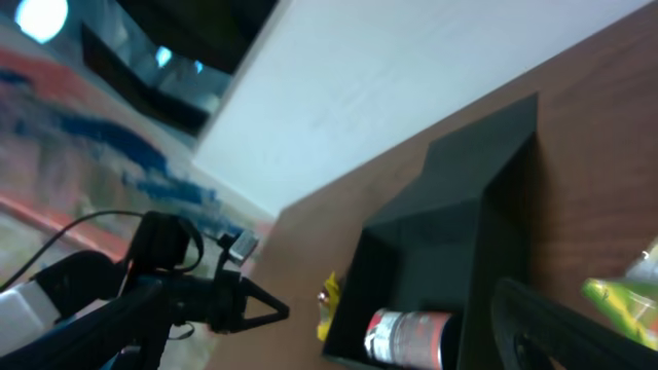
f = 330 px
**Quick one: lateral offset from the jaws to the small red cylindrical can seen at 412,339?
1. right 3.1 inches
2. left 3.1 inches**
1

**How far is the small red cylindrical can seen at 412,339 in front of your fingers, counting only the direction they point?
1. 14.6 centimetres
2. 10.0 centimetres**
1

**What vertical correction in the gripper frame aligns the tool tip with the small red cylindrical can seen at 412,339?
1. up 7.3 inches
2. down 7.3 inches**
2

